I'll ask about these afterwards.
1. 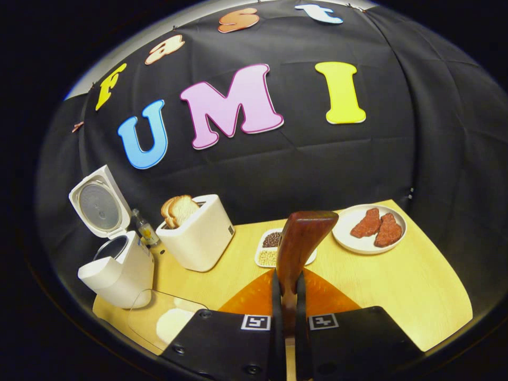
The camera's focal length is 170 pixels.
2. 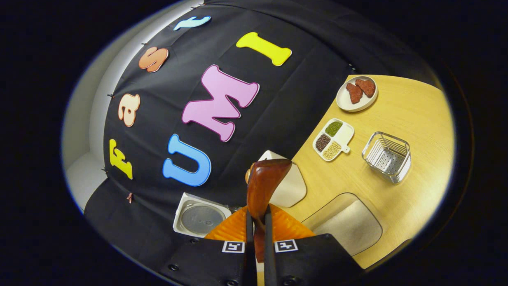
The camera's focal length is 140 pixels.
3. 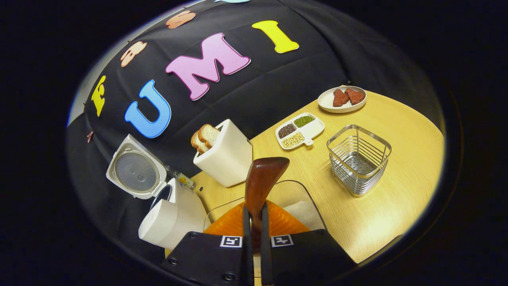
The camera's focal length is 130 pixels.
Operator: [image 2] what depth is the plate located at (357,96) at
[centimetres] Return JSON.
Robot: {"value_cm": 35.7}
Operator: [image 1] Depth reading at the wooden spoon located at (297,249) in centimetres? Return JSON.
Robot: {"value_cm": 9.1}
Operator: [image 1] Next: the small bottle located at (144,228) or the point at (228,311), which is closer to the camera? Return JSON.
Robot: {"value": "point at (228,311)"}
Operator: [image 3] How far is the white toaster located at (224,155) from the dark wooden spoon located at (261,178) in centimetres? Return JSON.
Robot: {"value_cm": 25.8}
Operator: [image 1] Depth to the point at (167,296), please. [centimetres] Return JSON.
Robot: {"value_cm": 32.9}
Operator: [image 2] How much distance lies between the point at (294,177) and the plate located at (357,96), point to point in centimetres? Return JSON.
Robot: {"value_cm": 43.8}
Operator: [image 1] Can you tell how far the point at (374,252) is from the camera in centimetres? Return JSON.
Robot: {"value_cm": 27.5}
